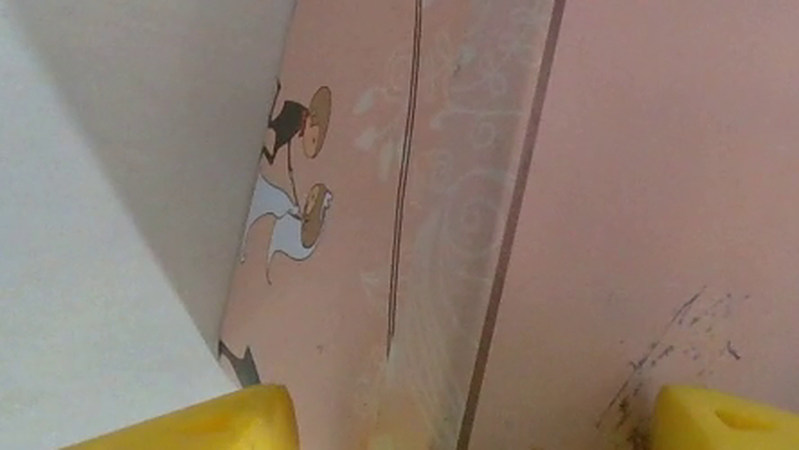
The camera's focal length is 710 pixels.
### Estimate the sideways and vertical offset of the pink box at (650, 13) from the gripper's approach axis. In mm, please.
right 23 mm, then up 49 mm

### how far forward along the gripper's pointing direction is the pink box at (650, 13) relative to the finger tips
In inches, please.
0.8 in

